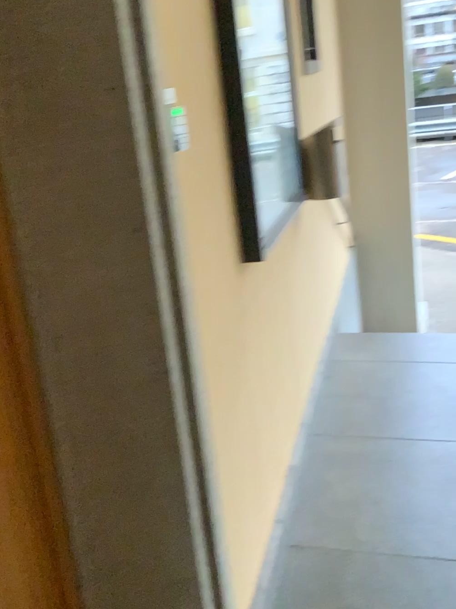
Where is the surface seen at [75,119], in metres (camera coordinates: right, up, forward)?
(-0.25, 0.30, 1.17)

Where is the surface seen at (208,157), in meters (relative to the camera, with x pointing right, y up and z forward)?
(-0.04, 0.34, 1.65)

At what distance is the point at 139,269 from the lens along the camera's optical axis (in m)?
1.24

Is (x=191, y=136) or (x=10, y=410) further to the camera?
(x=191, y=136)

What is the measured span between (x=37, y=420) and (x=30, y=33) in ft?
2.18

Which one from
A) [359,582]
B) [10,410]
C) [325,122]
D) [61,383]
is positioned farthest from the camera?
[325,122]

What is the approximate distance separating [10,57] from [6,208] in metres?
0.24

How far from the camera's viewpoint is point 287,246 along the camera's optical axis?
8.27 ft

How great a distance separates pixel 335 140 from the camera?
299cm

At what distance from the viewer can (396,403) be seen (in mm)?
3029

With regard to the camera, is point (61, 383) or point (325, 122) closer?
point (61, 383)

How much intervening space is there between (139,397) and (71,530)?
313 millimetres

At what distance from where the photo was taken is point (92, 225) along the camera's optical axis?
4.03 feet

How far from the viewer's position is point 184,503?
138cm

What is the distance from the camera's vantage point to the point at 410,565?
2085mm

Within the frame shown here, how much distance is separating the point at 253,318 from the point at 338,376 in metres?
1.44

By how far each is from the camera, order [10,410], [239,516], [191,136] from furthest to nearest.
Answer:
[239,516] > [191,136] > [10,410]

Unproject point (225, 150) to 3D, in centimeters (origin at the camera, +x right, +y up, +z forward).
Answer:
(-1, 38, 179)

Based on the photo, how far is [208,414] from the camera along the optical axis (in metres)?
1.41

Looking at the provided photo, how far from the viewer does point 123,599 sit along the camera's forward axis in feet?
4.78

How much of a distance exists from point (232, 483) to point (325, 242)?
1.73 meters

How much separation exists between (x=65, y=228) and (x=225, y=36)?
81 centimetres
